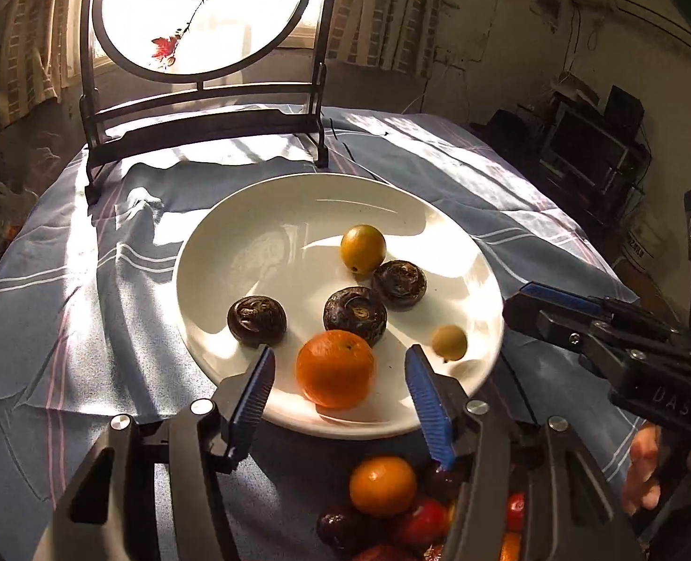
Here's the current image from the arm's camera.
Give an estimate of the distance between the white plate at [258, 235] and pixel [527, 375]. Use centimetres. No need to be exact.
Roughly 27 centimeters.

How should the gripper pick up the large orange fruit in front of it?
Close the jaws gently around its sides, using just enough force to lift it without squashing it.

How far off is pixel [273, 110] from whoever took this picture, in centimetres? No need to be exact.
Roughly 37 centimeters.

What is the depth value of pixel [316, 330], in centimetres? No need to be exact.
Roughly 20 centimeters.

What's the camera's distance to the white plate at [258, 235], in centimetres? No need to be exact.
Roughly 25 centimeters.

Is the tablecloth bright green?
No, the tablecloth is a blue-grey color with lighter stripes.

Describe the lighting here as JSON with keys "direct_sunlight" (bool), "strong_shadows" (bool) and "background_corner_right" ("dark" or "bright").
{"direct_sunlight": true, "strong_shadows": true, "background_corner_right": "dark"}

